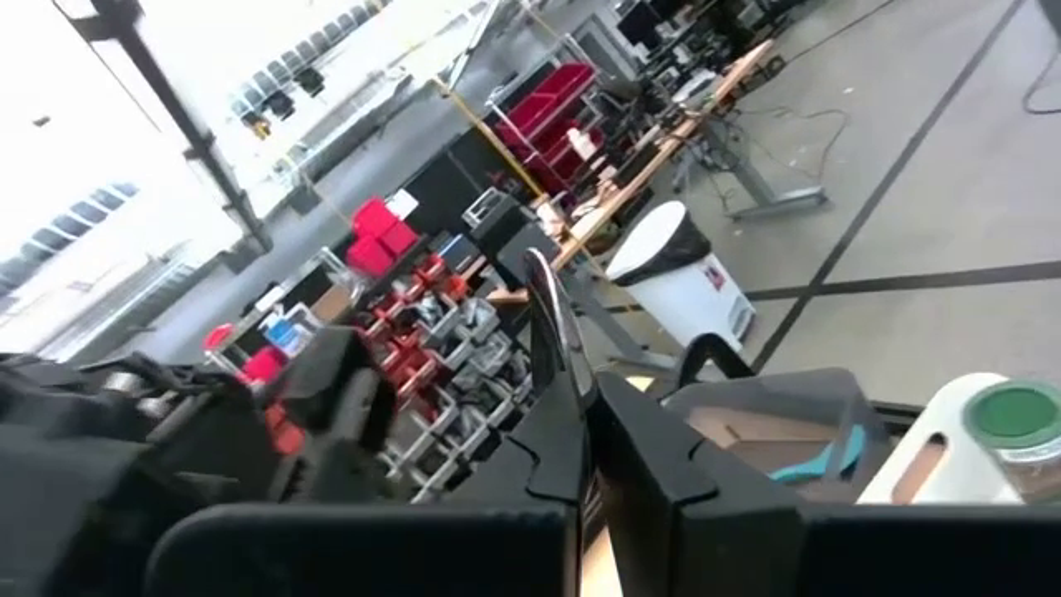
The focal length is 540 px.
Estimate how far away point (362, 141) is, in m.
4.62
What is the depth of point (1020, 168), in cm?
185.1
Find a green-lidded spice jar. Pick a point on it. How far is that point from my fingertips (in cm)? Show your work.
Where the fingertips would meet: at (585, 394), depth ≈ 10.9 cm
Green-lidded spice jar: at (1012, 417), depth ≈ 26.6 cm
Forward = object depth − fingertip depth = 26.6 − 10.9 = 15.7 cm
Right of the fingertips ≈ 23.0 cm
Down from the fingertips ≈ 3.9 cm
Distance = √(forward² + right² + down²) = √(15.7² + 23.0² + 3.9²) = 28.1 cm
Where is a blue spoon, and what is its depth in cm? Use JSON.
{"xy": [804, 471], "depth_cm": 46.2}
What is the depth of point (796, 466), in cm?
47.7
